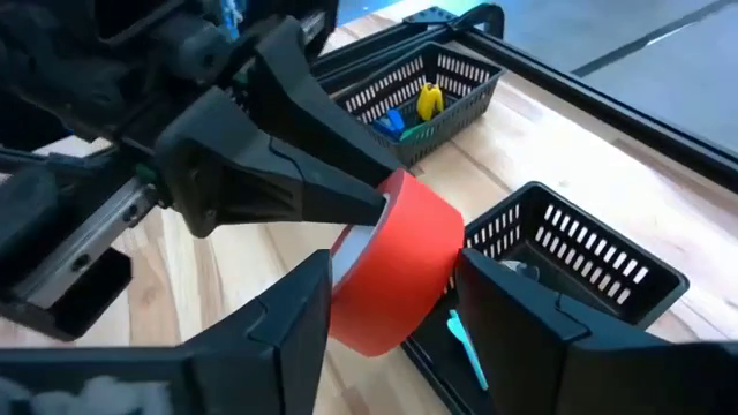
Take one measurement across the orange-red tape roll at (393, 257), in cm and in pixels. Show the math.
Actual size ≈ 5.3 cm
Edges: (335, 338), (441, 198)
Size in the image = √((441 - 335)² + (338 - 198)²) = 176 px
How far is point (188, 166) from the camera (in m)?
0.120
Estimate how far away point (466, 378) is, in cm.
24.7
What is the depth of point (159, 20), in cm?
13.0
